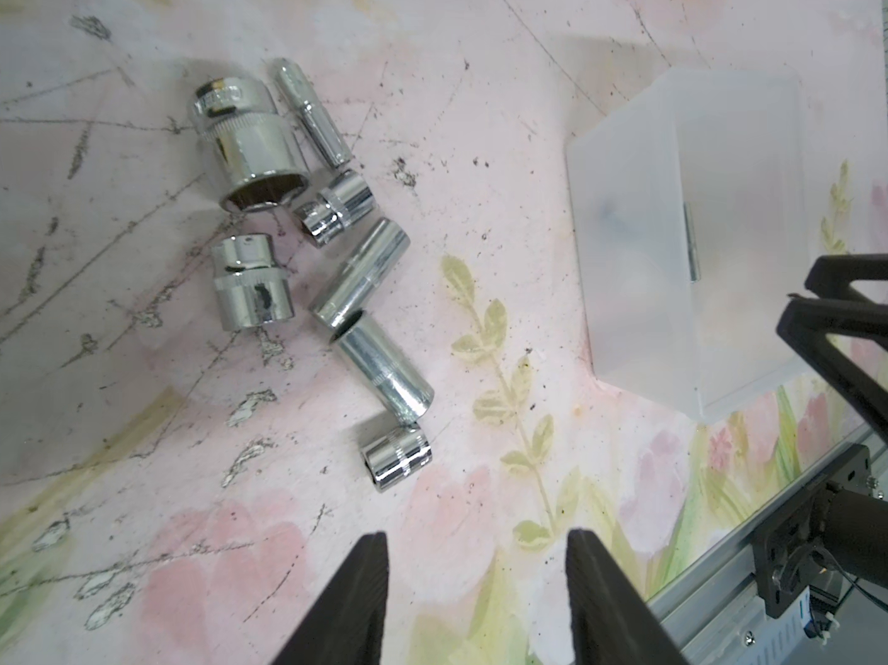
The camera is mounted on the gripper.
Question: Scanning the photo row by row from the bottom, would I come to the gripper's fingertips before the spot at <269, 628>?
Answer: No.

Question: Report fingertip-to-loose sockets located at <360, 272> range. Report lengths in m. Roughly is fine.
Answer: I estimate 0.11 m.

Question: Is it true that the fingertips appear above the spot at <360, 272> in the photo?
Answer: No.

